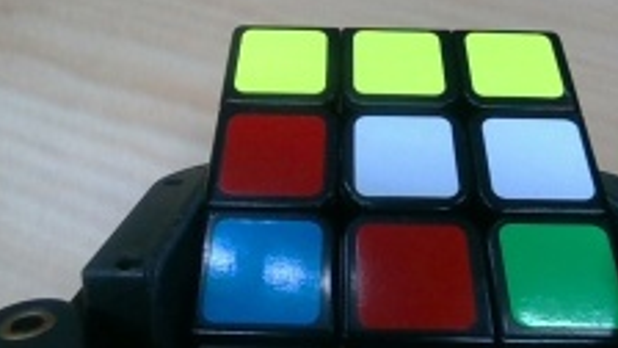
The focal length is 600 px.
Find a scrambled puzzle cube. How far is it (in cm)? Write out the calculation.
Location: (412, 307)
Edges: (209, 235), (612, 241)
Span in the image = sqrt((612 - 209)**2 + (241 - 235)**2) = 403 px
True span ~ 5.2 cm
Depth = focal length * true span / span in the image = 600 * 5.2 / 403 = 7.7 cm
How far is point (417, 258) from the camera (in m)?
0.074
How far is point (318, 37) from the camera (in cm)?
9.6
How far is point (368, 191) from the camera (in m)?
0.079
